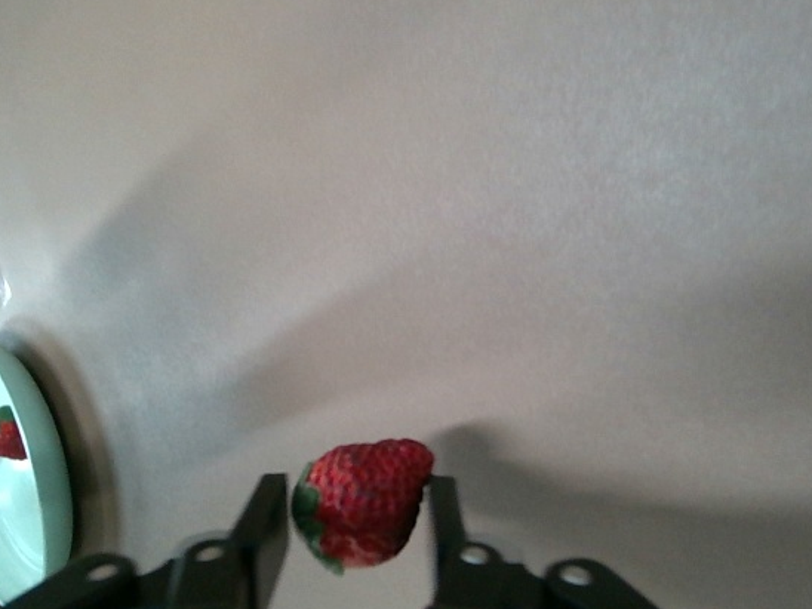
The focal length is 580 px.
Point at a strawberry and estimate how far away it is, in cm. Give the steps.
Position in the image: (357, 497)
Edges: (292, 514), (420, 499)
Apparent size = sqrt((420 - 292)**2 + (514 - 499)**2) = 129 px
Actual size ~ 3.3 cm
Distance from the camera = focal length * actual size / apparent size = 580 * 3.3 / 129 = 14.8 cm
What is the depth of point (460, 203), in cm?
16.9
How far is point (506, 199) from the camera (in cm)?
16.0
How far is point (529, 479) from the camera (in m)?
0.167
